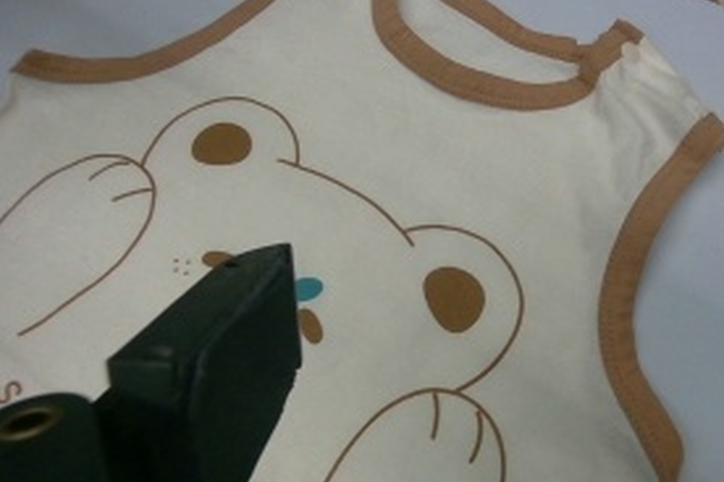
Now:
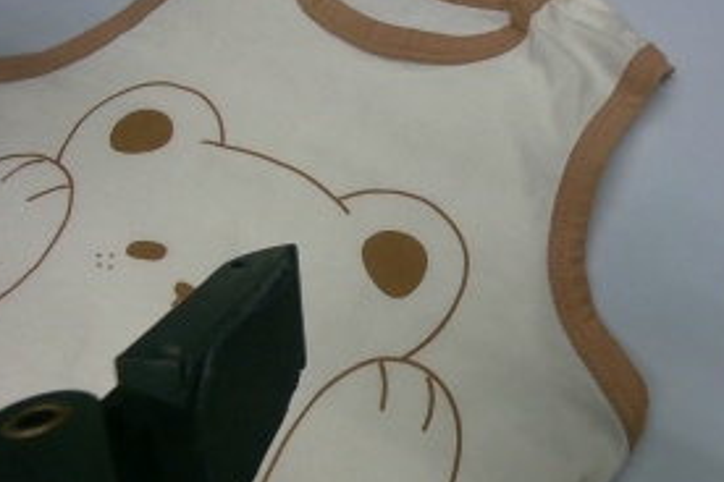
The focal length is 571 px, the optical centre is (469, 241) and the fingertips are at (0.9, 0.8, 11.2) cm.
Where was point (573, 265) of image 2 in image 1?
[621, 320]
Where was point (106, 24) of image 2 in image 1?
[195, 36]
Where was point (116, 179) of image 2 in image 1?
[196, 188]
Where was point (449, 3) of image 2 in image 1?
[522, 50]
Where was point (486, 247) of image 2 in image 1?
[541, 293]
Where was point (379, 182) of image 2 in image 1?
[443, 218]
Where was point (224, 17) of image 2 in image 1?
[306, 39]
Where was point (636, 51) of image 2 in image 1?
[697, 118]
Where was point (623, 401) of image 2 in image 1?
[660, 456]
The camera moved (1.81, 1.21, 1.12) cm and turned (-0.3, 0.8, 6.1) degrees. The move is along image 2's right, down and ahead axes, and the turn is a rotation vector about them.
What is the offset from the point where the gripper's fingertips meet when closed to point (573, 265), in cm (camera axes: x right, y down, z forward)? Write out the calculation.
In image 1: (621, 320)
Lens distortion: small
Corrected for the turn = (621, 320) rotated by (0.3, -0.8, -6.1) degrees = (620, 301)
Disparity in x = 620 - 573 = 47 px
Pixels from centre = 620 - 469 = 151 px
Depth = (focal length * move right - pixels from centre * move ahead) / disparity = (571 * 1.81 - 151 * 1.12) / 47 = (1033.51 - 169.12) / 47 = 864.39 / 47 = 18.4 cm
Right of the camera = (x - centre x) * depth / focal length = (573 - 469) * 18.4 / 571 = 3.4 cm
Down from the camera = (y - centre y) * depth / focal length = (265 - 241) * 18.4 / 571 = 0.8 cm
Offset = (right, down, depth) - fingertips = (3.4, 0.8, 18.4) - (0.9, 0.8, 11.2) = (2.5, 0.0, 7.2) cm
Between the fingers? no
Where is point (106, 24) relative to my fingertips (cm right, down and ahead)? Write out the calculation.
In image 1: (195, 36)
Lens distortion: small
Corrected for the turn = (195, 36) rotated by (0.3, -0.8, -6.1) degrees = (164, 62)
Disparity in x = 164 - 106 = 58 px
Pixels from centre = 164 - 469 = -305 px
Depth = (focal length * move right - pixels from centre * move ahead) / disparity = (571 * 1.81 - (-305) * 1.12) / 58 = (1033.51 - (-341.6)) / 58 = 1375.11 / 58 = 23.7 cm
Right of the camera ~ -15.3 cm
Down from the camera ~ -9.1 cm
Offset = (right, down, depth) - fingertips = (-15.3, -9.1, 23.7) - (0.9, 0.8, 11.2) = (-16.2, -9.9, 12.5) cm
Between the fingers? no
